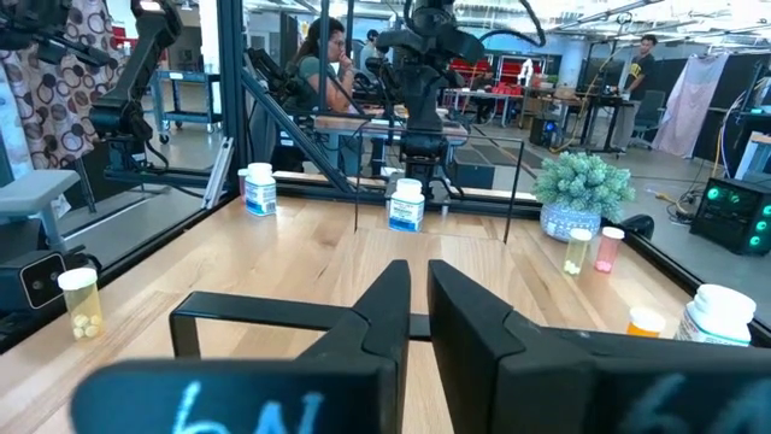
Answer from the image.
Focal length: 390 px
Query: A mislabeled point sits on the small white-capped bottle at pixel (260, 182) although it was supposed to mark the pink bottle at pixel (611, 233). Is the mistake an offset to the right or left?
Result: left
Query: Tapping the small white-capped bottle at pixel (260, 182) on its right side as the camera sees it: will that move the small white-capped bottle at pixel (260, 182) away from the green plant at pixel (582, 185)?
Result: yes
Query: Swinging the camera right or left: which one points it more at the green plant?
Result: right
